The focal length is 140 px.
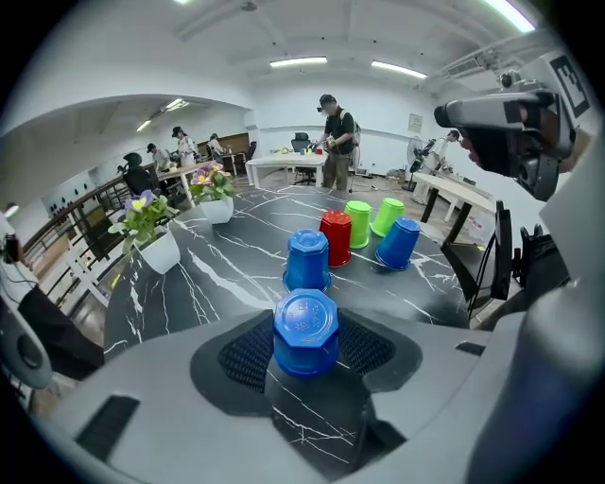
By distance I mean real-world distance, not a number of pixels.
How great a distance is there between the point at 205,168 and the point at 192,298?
0.292 metres

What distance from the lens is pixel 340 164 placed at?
6.489 ft

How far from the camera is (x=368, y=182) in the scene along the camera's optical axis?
3.520 metres

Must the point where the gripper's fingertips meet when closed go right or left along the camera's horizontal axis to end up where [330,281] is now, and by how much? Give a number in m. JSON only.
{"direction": "right", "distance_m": 0.033}

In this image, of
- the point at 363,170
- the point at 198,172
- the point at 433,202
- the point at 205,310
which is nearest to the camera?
the point at 205,310

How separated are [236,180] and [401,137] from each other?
16.310ft

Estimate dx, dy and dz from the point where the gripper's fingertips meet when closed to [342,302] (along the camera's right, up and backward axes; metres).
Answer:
(0.045, -0.032, -0.074)

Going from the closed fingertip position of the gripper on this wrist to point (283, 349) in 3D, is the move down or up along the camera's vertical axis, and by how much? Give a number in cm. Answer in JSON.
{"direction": "down", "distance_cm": 3.7}

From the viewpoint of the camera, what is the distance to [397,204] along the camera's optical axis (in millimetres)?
281

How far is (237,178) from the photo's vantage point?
3.845 metres

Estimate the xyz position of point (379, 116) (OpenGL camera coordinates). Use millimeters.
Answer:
(2142, 3526, -3013)

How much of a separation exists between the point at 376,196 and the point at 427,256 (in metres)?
2.946

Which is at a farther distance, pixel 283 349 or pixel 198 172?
pixel 198 172

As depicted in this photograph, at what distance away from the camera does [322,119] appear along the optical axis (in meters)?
3.336

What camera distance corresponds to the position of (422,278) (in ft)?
0.698

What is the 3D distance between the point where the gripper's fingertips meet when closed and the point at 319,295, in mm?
11

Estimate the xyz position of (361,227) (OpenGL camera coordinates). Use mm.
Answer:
(110, 26, -261)

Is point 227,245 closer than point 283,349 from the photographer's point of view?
No

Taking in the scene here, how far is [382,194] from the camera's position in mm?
2852

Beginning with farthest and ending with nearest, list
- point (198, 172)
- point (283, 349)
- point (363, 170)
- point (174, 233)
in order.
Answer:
point (363, 170), point (174, 233), point (198, 172), point (283, 349)

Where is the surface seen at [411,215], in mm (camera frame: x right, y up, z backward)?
(1881, 452, -2139)

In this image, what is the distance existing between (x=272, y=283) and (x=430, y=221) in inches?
112.31

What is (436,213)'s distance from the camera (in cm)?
225.8

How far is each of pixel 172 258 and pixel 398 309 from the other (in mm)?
398

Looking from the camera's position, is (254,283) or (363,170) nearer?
(254,283)

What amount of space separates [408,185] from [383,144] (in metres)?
1.453

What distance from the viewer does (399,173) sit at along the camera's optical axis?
364.3 centimetres
